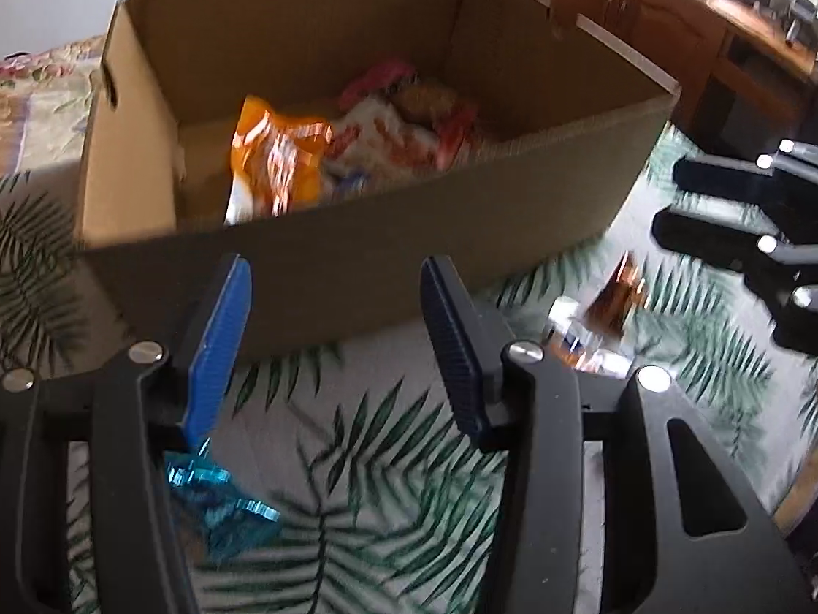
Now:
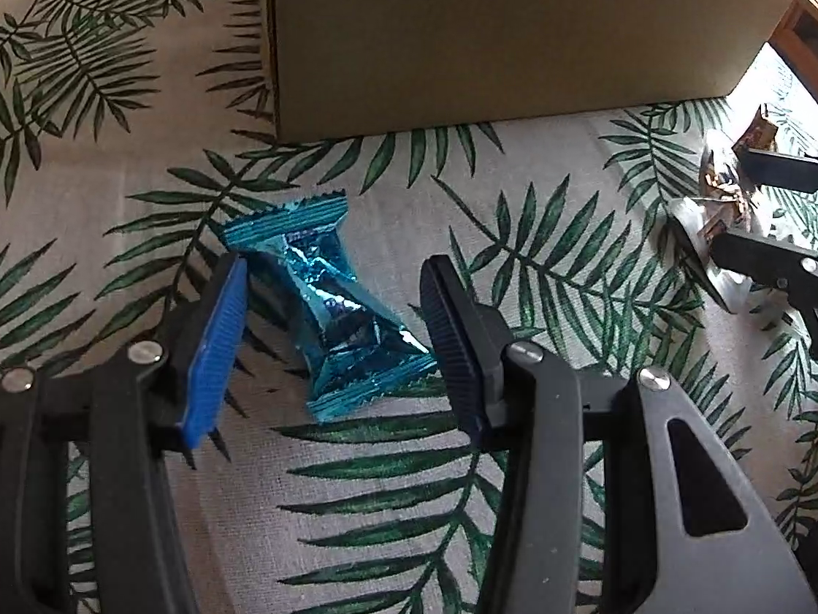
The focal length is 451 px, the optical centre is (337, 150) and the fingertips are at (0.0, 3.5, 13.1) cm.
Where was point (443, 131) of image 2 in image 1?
[296, 359]
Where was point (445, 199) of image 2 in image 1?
[292, 416]
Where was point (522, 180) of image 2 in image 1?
[359, 391]
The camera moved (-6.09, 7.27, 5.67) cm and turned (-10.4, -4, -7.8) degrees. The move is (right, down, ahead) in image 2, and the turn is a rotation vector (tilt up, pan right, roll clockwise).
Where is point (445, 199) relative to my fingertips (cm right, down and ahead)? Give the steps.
Match in image 1: (292, 416)
Lens distortion: too large to triangulate
Depth by eye ≈ 15.7 cm
Right of the camera = (x - centre x) · depth / focal length = (445 - 337) · 15.7 / 451 = 3.8 cm
Down from the camera = (y - centre y) · depth / focal length = (199 - 150) · 15.7 / 451 = 1.7 cm
Offset = (right, down, depth) - fingertips = (3.8, 1.7, 15.7) - (0.0, 3.5, 13.1) = (3.8, -1.8, 2.6) cm
Between the fingers? no
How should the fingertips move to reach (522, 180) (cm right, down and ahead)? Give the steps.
Match in image 1: (359, 391)
Lens distortion: too large to triangulate
Depth by eye ≈ 16.5 cm
Right of the camera ≈ 7.2 cm
Down from the camera ≈ 1.2 cm
Offset = (right, down, depth) - fingertips = (7.2, 1.2, 16.5) - (0.0, 3.5, 13.1) = (7.2, -2.3, 3.4) cm
Between the fingers? no
